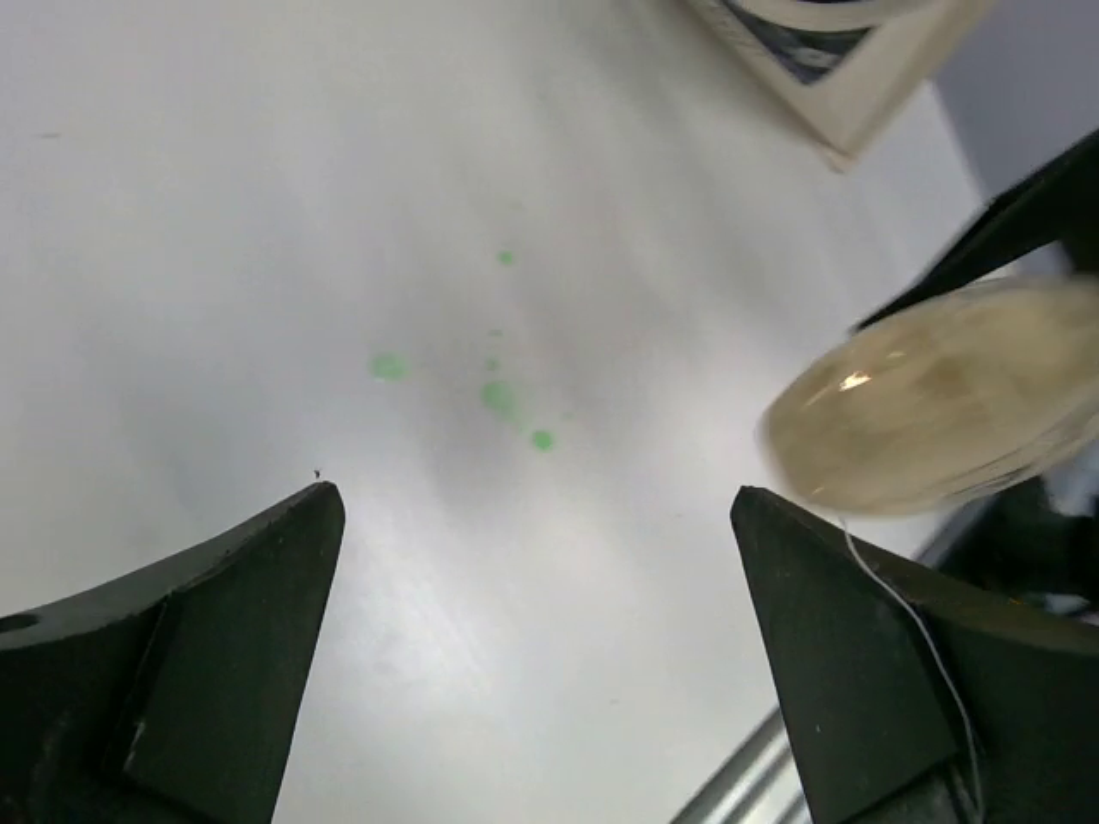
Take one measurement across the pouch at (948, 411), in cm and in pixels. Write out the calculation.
Physical size ≈ 5.2 cm
Edges: (910, 308), (980, 496)
Size in the image = √((980 - 910)² + (496 - 308)²) = 201 px
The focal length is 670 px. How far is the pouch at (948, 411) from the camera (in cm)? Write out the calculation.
Depth = focal length × physical size / size in the image = 670 × 5.2 / 201 = 17.3 cm
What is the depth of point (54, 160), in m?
0.27
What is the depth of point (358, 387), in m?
0.32
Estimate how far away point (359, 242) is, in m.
0.33
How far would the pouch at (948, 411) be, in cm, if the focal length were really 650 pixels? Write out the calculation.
Depth = focal length × physical size / size in the image = 650 × 5.2 / 201 = 16.8 cm
